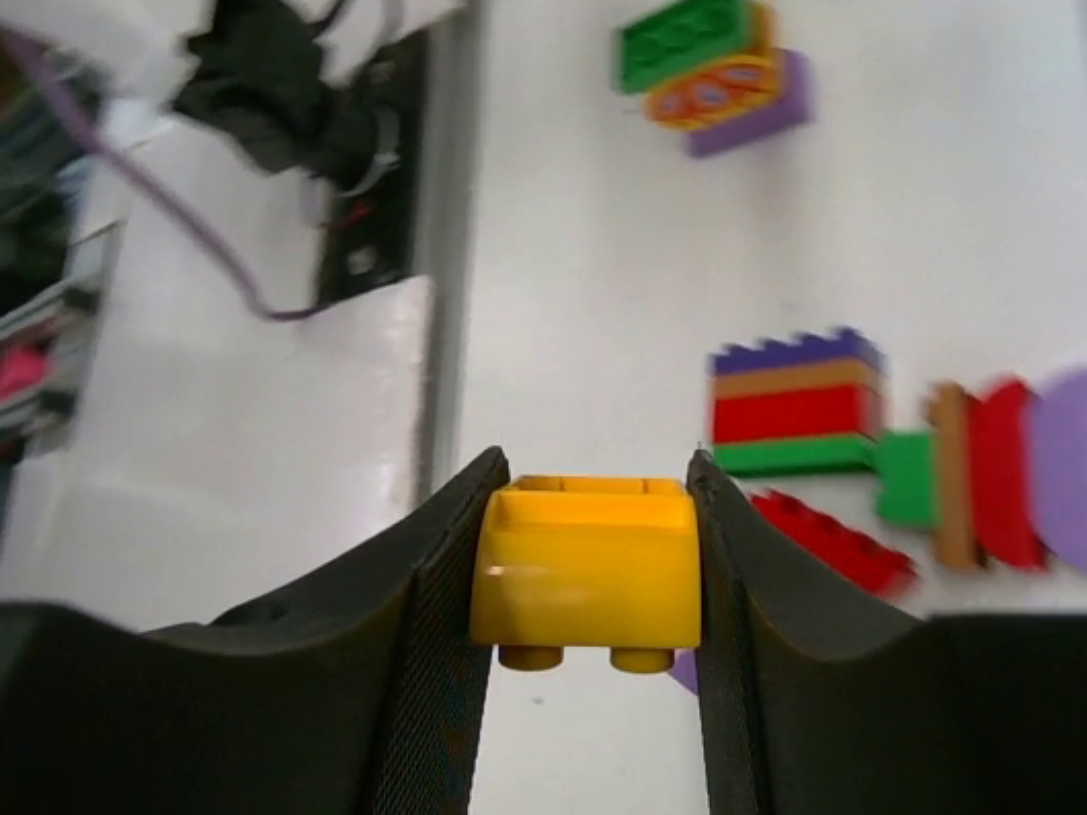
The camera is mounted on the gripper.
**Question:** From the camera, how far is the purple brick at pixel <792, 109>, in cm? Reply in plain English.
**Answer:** The depth of the purple brick at pixel <792, 109> is 36.7 centimeters.

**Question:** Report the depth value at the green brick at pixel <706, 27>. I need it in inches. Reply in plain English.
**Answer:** The green brick at pixel <706, 27> appears at a camera distance of 13.2 inches.

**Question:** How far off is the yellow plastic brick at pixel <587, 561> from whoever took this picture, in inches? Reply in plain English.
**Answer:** The distance from the camera to the yellow plastic brick at pixel <587, 561> is 4.3 inches.

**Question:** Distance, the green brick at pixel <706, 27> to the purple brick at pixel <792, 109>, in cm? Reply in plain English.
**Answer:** The actual distance between the green brick at pixel <706, 27> and the purple brick at pixel <792, 109> is close to 5.8 centimeters.

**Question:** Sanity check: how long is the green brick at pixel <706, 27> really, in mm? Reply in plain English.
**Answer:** The object referred to as the green brick at pixel <706, 27> is roughly 64 millimeters long.

